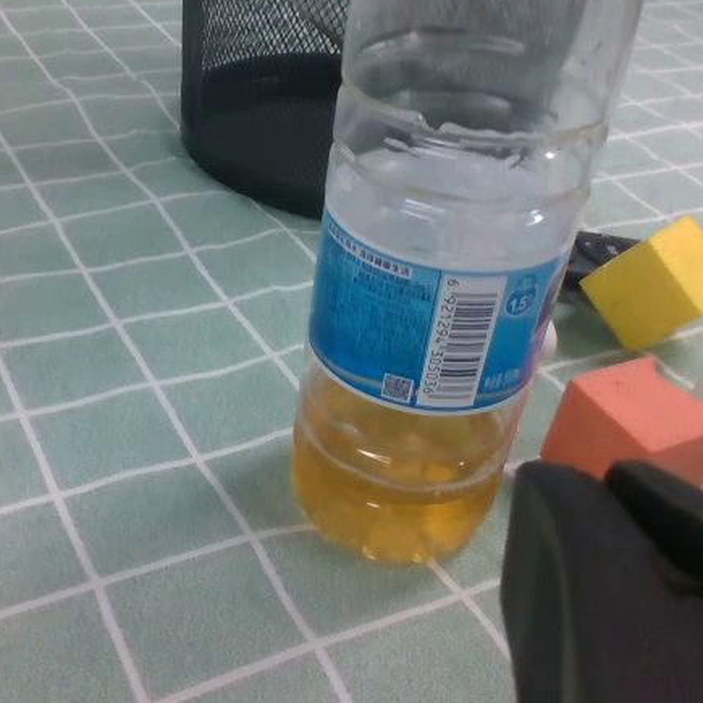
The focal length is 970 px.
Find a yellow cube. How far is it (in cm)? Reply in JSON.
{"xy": [671, 278], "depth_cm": 36.8}
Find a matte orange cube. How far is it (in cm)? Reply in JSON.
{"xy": [621, 412], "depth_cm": 29.6}
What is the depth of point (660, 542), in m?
0.095
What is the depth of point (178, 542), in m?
0.289
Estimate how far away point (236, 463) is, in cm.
31.7
